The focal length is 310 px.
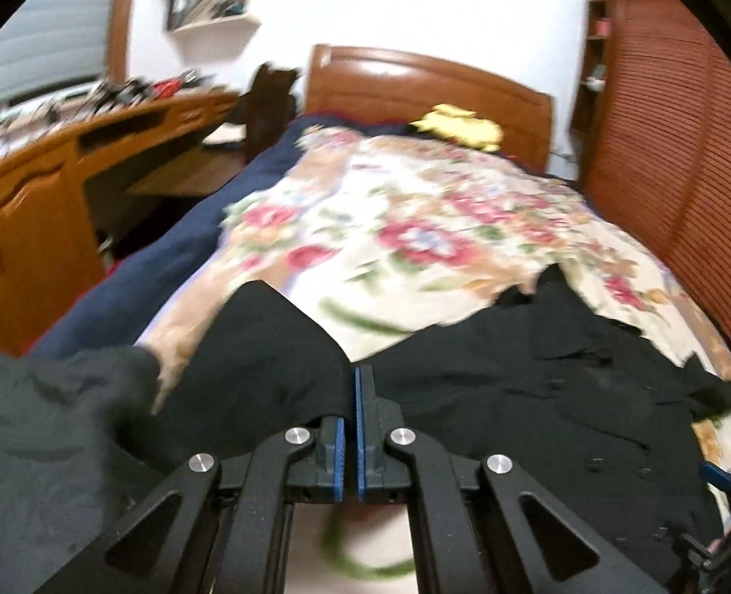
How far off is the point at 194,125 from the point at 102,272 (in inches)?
29.18

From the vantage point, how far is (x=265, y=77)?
72.4 centimetres

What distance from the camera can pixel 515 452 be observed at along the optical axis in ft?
0.747

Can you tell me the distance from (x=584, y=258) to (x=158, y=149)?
1.418m

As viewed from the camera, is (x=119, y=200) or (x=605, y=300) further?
(x=119, y=200)

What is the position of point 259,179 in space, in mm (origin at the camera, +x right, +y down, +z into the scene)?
(-253, -285, 684)

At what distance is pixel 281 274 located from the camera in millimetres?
398

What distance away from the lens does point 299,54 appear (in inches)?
47.00

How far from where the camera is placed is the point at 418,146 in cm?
113.6

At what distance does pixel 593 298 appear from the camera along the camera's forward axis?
48.1cm

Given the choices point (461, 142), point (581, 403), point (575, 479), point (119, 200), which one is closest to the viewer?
point (575, 479)

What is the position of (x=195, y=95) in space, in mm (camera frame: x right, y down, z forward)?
(-697, -853, 953)

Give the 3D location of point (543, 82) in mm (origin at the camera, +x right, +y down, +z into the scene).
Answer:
(987, -1164, 1180)

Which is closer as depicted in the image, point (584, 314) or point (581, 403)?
point (581, 403)

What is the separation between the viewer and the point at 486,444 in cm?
22.9

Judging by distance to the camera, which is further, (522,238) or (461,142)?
(461,142)

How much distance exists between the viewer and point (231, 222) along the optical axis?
1.652ft

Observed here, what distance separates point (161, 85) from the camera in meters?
0.857

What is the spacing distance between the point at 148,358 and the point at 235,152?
106.6 cm

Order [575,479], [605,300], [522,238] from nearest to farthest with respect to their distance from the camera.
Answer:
[575,479] < [605,300] < [522,238]

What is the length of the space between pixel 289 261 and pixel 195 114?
1.095 metres

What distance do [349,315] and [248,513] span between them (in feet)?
1.001

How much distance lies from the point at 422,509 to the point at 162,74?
1.946 meters
